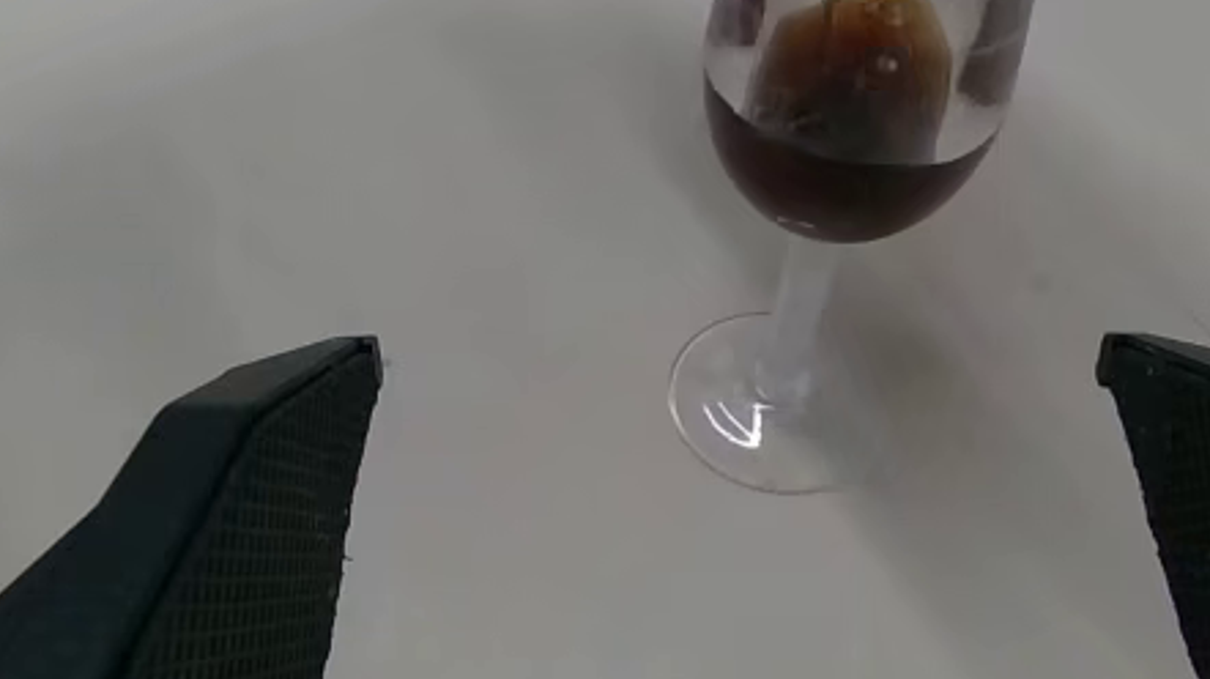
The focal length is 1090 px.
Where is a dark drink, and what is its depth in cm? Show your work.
Location: (830, 198)
Endpoints: (719, 152), (947, 199)
Size in the image = sqrt((947 - 719)^2 + (199 - 152)^2) = 233 px
Real size: about 5.1 cm
Depth = focal length * real size / size in the image = 1090 * 5.1 / 233 = 23.9 cm
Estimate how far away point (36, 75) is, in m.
0.426
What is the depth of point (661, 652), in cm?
28.1
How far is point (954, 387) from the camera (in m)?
0.346
